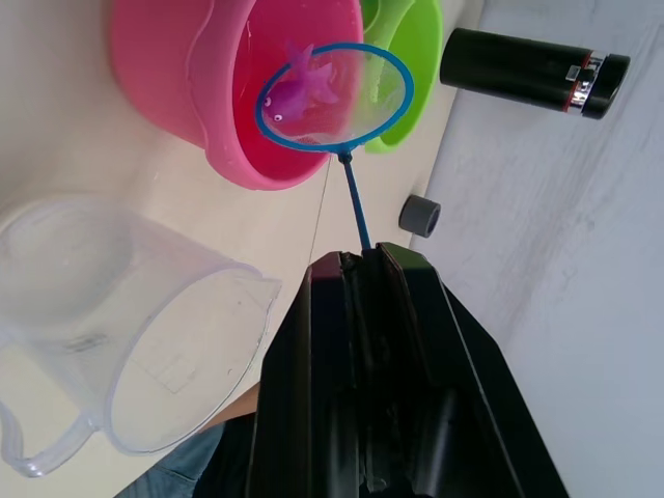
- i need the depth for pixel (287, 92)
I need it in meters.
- around 0.18 meters
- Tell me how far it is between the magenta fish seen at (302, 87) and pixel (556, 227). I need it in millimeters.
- around 605 millimeters
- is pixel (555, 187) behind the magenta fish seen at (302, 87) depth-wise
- yes
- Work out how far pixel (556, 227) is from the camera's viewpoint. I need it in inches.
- around 26 inches
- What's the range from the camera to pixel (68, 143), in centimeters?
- around 17 centimeters
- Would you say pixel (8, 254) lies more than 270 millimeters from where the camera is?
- no
